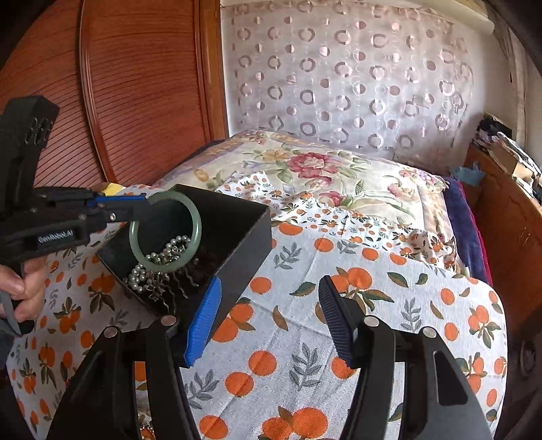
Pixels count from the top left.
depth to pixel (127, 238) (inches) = 7.0
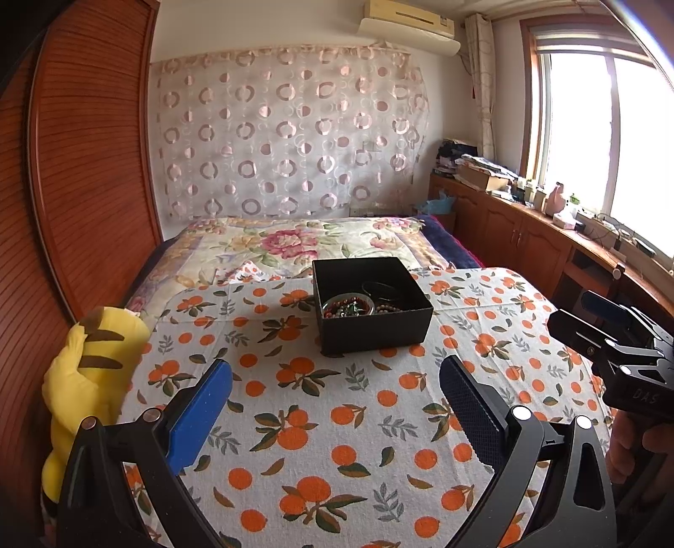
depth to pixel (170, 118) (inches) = 56.0
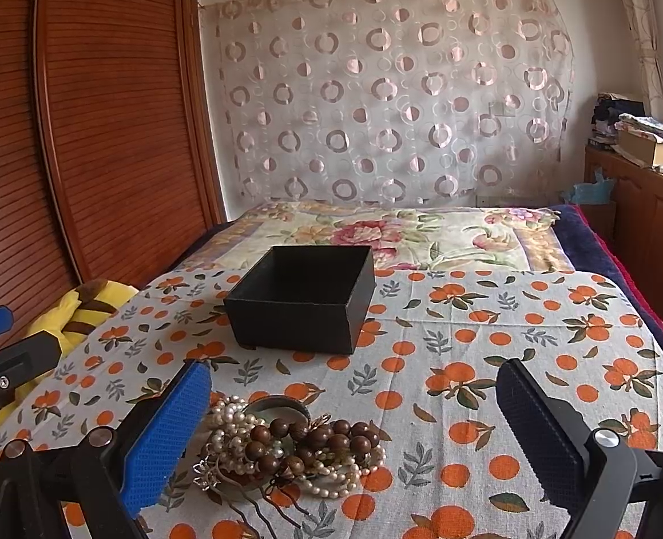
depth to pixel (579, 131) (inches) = 65.7
